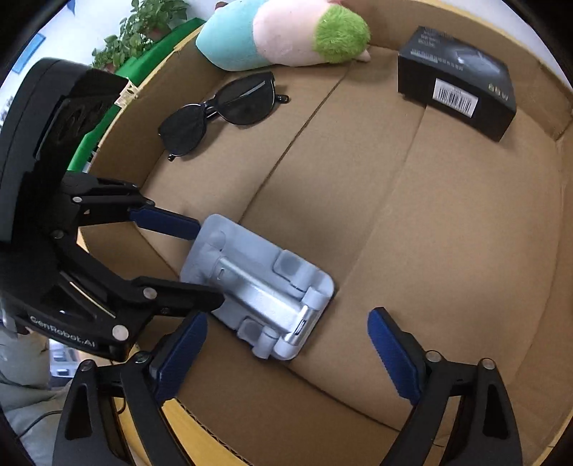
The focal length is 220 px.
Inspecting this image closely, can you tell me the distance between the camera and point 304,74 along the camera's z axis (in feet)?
0.572

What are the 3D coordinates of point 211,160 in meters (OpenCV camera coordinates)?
(-0.071, -0.084, 0.188)

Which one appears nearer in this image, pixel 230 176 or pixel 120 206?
pixel 120 206

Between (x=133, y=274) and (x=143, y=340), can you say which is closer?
(x=143, y=340)

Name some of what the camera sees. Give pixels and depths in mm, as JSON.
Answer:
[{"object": "cardboard box", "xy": [447, 233], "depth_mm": 114}]

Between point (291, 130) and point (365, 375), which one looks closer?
point (365, 375)

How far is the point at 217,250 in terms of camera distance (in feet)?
0.475

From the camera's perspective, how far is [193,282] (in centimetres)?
14.7

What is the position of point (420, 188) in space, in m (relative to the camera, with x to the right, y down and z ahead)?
(0.089, -0.041, 0.124)

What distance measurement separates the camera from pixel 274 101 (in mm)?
174

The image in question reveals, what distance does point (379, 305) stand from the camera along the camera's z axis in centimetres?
12.2

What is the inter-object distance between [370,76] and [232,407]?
0.266 metres

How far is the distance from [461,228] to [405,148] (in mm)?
69

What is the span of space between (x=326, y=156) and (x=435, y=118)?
103mm

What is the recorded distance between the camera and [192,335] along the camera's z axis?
86mm

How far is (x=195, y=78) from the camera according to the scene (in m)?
0.196

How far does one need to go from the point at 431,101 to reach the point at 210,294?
0.718 ft

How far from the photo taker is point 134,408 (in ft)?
0.130
